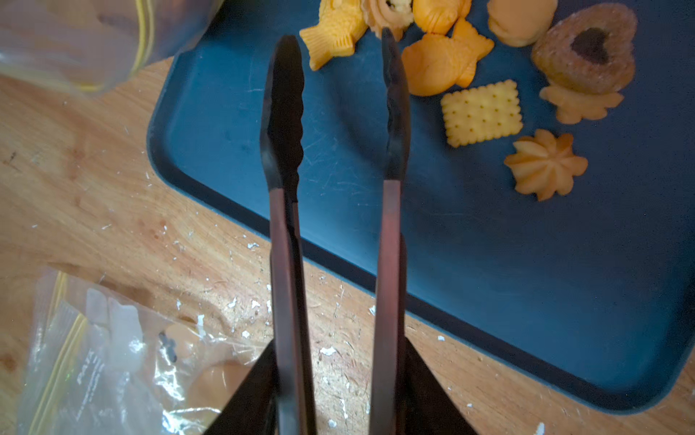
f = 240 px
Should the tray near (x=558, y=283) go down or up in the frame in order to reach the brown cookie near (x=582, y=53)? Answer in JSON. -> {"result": "up"}
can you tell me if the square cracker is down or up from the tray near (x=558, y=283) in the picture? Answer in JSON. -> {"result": "up"}
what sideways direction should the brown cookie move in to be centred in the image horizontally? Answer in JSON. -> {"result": "left"}
